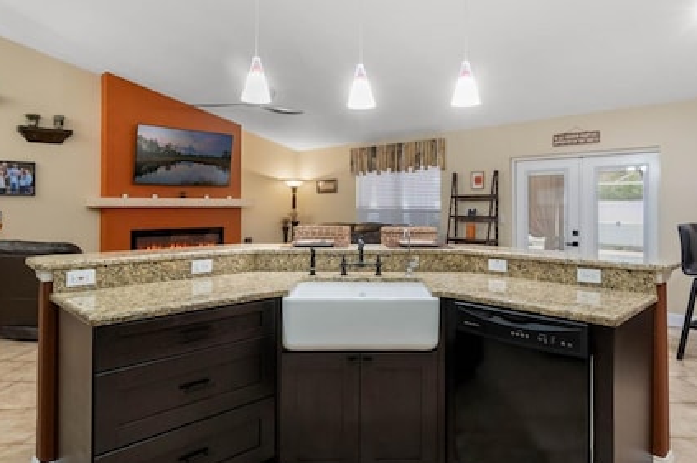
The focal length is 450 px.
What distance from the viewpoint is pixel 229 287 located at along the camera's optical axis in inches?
88.5

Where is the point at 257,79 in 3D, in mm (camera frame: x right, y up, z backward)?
(-501, 859, -2492)

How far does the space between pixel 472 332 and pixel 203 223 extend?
586 centimetres

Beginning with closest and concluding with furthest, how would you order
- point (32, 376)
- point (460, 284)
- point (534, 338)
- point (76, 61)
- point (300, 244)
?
point (534, 338), point (460, 284), point (300, 244), point (32, 376), point (76, 61)

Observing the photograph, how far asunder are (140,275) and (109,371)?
0.70 metres

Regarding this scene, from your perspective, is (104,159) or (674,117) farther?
(104,159)

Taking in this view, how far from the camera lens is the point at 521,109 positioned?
4.98 m

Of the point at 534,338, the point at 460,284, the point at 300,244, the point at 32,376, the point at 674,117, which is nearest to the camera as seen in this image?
the point at 534,338

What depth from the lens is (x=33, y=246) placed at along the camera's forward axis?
4.17 meters

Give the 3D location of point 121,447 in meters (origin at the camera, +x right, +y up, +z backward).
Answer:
(-0.84, -0.80, -1.79)

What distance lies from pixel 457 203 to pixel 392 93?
1808 millimetres

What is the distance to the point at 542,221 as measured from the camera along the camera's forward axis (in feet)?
17.3

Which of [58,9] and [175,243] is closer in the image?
[58,9]

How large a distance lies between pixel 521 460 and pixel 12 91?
22.3 ft

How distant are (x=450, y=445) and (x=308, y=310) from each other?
93 cm

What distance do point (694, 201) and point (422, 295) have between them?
12.1 feet

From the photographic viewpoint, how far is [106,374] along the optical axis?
173 cm

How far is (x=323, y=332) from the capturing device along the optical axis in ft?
6.79

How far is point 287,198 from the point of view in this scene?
8.51 m

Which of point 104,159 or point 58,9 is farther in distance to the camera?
point 104,159

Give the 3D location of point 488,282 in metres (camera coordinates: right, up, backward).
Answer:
(0.74, -0.26, -2.31)

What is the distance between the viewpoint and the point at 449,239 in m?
6.11

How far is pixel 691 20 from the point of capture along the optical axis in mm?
3094
